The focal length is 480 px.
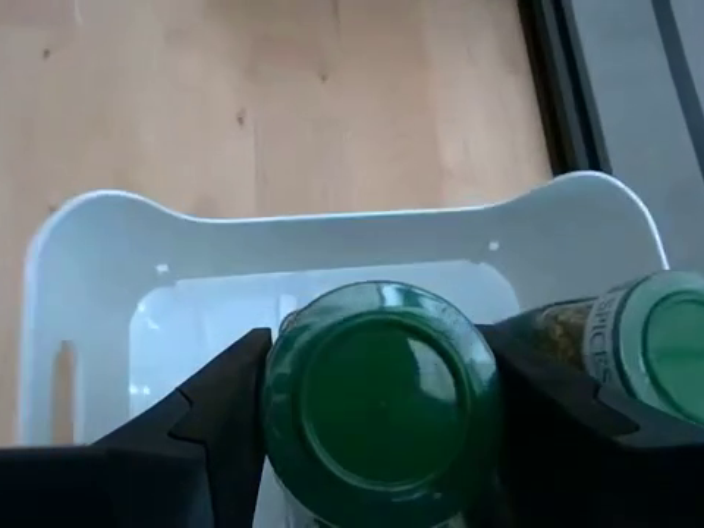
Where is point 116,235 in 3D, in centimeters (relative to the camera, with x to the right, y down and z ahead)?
(-7.6, -0.9, 14.8)

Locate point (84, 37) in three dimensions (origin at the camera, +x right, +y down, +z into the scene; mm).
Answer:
(-137, -116, 234)

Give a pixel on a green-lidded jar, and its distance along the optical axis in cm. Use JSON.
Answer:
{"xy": [380, 389], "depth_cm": 8.8}

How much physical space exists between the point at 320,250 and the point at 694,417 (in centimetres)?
13.3

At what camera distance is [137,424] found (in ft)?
0.203

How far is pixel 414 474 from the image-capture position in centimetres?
8.6

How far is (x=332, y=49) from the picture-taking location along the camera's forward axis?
26.4 cm

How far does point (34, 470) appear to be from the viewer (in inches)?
1.34

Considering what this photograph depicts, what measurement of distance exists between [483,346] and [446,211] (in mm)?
101

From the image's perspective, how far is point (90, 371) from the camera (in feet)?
0.500

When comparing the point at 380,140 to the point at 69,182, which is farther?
the point at 380,140

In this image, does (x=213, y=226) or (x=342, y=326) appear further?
(x=213, y=226)

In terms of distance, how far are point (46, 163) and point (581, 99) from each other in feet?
0.906

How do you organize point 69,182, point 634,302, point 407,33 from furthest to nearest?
point 407,33 > point 69,182 > point 634,302

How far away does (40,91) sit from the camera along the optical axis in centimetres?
22.1

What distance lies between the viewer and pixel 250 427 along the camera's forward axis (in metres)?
0.078

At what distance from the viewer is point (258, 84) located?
0.247 m

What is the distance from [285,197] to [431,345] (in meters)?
0.157
